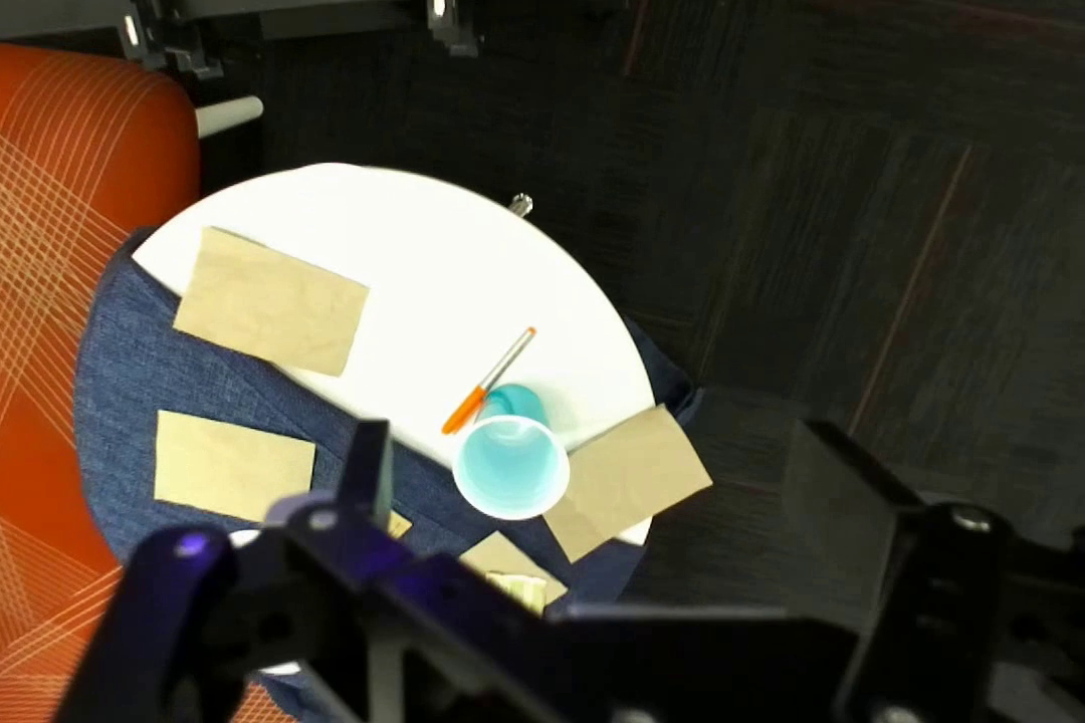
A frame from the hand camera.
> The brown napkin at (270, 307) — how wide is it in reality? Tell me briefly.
Looks like 0.104 m.
